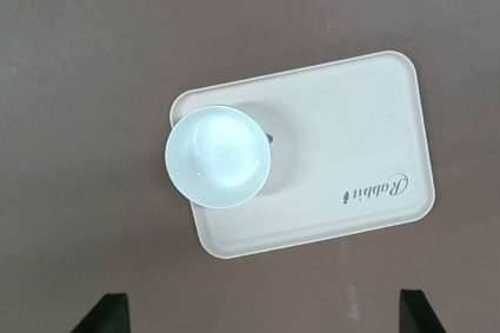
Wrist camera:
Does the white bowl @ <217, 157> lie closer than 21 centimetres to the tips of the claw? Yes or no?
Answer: No.
